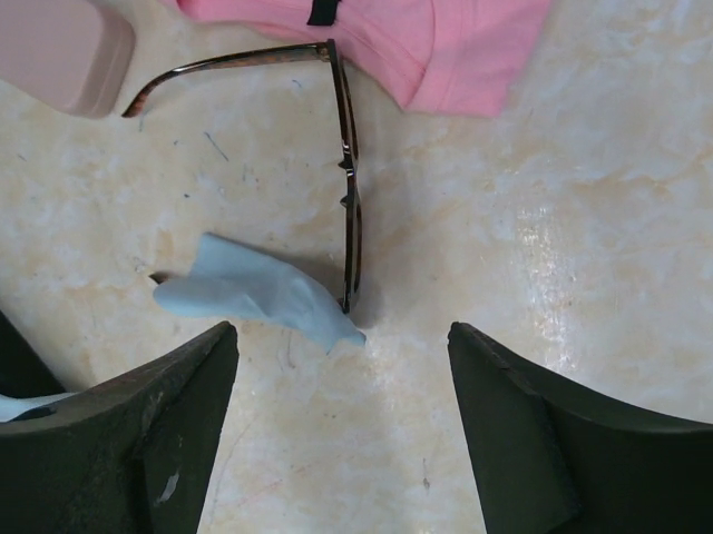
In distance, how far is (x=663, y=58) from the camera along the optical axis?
22.9 cm

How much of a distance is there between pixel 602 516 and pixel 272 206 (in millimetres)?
247

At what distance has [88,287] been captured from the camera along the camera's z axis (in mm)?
315

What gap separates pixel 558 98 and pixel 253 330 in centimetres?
23.4

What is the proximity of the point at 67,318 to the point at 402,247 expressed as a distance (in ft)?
0.836

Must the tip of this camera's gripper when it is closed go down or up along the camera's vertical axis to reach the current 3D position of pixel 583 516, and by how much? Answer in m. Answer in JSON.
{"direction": "down", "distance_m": 0.019}

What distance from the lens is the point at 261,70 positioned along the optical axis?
270 mm

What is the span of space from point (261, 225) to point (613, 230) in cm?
21.1

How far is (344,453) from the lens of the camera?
296 mm

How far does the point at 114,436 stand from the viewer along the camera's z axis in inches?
2.78

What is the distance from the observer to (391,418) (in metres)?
0.286

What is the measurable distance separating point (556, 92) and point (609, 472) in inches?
9.26

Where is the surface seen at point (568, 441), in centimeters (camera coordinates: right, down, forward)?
(3.4, 2.7, 6.9)

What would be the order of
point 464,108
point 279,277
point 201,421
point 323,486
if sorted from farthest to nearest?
point 323,486 → point 279,277 → point 464,108 → point 201,421

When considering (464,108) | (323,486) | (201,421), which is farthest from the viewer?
(323,486)

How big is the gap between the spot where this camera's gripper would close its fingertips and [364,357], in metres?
0.140

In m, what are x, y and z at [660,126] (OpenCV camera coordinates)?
(0.165, -0.078, 0.234)

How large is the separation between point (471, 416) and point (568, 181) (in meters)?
0.177

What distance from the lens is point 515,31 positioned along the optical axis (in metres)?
0.226

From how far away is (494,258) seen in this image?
10.23 inches

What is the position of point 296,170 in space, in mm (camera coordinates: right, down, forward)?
(-37, -63, 275)

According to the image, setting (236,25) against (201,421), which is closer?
(201,421)

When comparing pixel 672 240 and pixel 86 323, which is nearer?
pixel 672 240

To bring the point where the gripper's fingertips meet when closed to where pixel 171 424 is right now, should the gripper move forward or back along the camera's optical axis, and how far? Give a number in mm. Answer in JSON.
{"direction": "back", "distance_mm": 56}

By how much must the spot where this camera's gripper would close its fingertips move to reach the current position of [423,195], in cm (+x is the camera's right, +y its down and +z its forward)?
(4.4, -6.5, 11.3)

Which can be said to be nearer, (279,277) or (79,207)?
(279,277)

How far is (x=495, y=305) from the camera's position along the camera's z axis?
0.865 feet
